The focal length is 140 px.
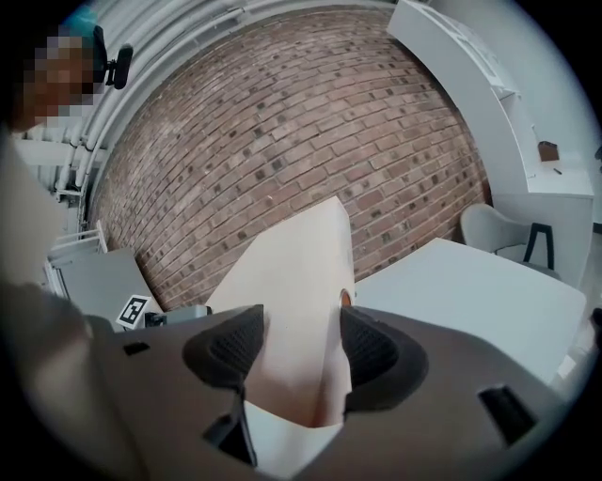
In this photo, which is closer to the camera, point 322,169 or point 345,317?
point 345,317

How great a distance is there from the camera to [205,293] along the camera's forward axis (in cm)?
65.7

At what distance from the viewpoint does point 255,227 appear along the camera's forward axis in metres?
0.574

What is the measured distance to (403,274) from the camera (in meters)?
0.449

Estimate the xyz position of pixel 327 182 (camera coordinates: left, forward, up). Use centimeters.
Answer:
(-10.8, 52.3, 21.6)

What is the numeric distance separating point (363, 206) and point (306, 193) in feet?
0.764

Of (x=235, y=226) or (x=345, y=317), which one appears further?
(x=235, y=226)

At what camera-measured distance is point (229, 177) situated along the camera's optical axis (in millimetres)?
542

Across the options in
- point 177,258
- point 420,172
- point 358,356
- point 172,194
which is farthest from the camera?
point 177,258

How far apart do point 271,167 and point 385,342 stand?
599mm

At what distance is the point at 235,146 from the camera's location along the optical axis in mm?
516

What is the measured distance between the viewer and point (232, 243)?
594 mm

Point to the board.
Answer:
(295, 311)

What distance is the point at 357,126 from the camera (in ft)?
1.540

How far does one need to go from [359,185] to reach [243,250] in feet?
1.826

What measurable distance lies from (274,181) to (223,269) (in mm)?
463

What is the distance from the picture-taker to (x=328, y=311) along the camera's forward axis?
9.1cm

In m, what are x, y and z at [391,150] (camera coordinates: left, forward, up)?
(-0.385, 0.477, 0.368)
